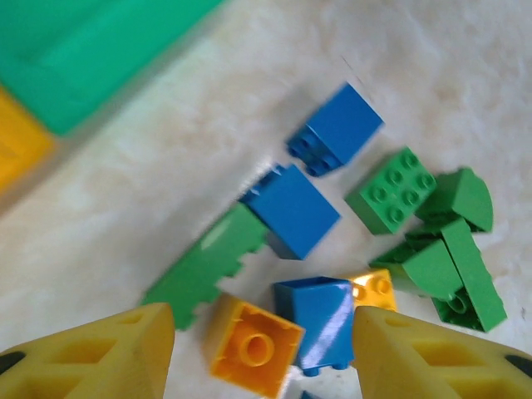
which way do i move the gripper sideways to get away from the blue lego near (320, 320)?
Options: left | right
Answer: left
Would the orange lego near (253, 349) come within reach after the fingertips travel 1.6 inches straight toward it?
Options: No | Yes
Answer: No
